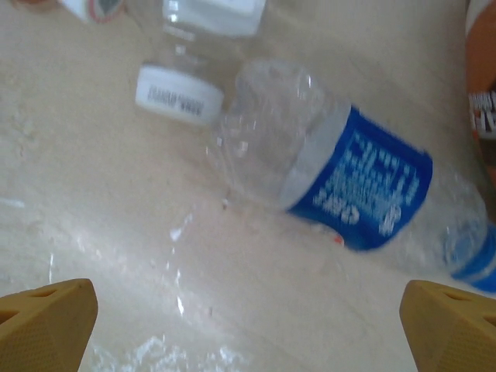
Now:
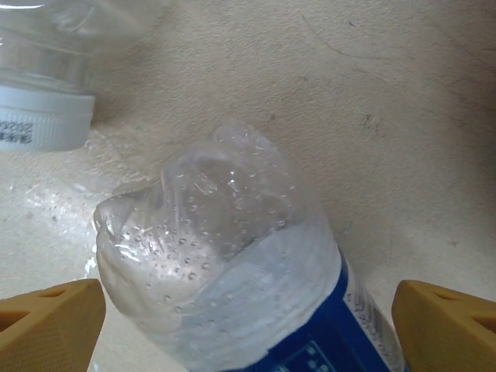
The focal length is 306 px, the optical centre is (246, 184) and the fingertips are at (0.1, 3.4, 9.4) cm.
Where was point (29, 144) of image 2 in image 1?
[199, 117]
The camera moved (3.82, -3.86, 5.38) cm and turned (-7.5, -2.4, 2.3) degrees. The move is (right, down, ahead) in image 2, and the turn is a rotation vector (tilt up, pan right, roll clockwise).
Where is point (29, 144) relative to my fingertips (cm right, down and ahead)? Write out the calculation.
Same point in image 1: (199, 117)
Lens distortion: small
Without the rotation = (199, 117) rotated by (7.5, 2.4, -2.3) degrees = (207, 76)
Parallax in x = 207 - 29 = 178 px
Pixels from centre = 207 - 246 = -39 px
Depth = (focal length * move right - pixels from centre * move ahead) / parallax = (306 * 3.82 - (-39) * 5.38) / 178 = (1168.92 - (-209.82)) / 178 = 1378.74 / 178 = 7.7 cm
Right of the camera = (x - centre x) * depth / focal length = (29 - 246) * 7.7 / 306 = -5.5 cm
Down from the camera = (y - centre y) * depth / focal length = (144 - 184) * 7.7 / 306 = -1.0 cm
From the fingertips = (right, down, depth) - fingertips = (-5.5, -1.0, 7.7) - (0.1, 3.4, 9.4) = (-5.6, -4.4, -1.7) cm
Between the fingers? no
